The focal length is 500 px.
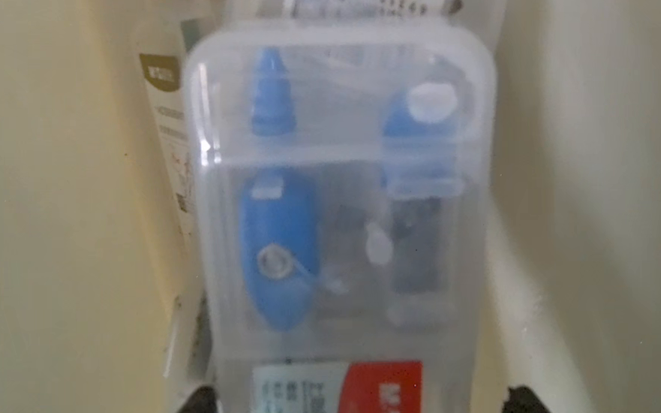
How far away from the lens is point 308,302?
0.10m

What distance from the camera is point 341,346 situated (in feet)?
0.32

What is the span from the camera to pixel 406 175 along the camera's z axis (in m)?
0.09

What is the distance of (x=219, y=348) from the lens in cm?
9.7

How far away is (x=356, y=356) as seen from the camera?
0.10m
